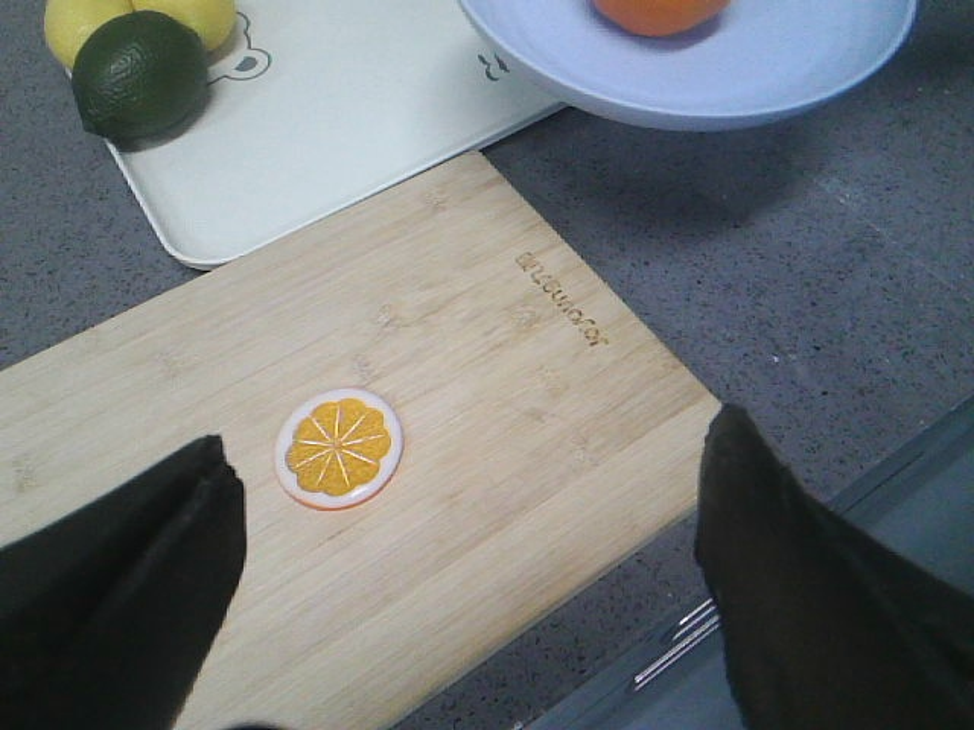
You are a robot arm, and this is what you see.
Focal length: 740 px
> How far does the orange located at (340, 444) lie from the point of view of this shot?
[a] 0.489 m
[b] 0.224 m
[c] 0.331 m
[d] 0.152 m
c
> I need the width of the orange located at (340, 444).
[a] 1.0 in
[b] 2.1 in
b
